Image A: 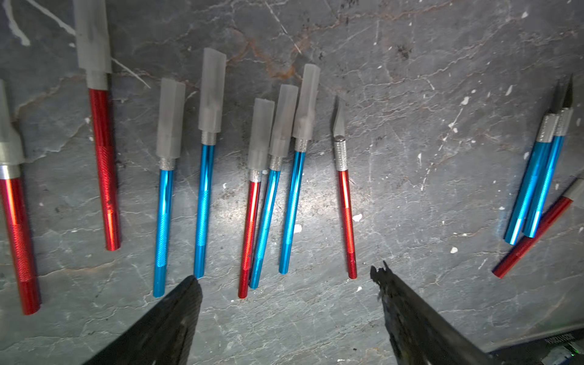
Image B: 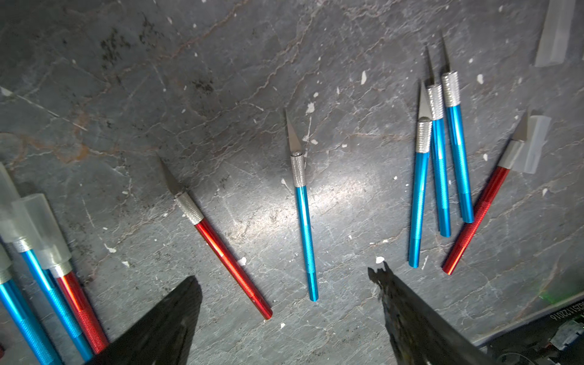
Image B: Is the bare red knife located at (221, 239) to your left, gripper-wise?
yes
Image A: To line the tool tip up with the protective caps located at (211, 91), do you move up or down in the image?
To aim directly at the protective caps located at (211, 91), the end effector must shift, in its own camera frame, up.
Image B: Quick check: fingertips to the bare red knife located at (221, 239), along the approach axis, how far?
The forward offset of the bare red knife located at (221, 239) from the gripper's fingertips along the gripper's axis is 4.5 centimeters.
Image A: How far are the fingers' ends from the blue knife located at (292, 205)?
The Euclidean distance from the gripper fingertips to the blue knife located at (292, 205) is 5.8 centimeters.
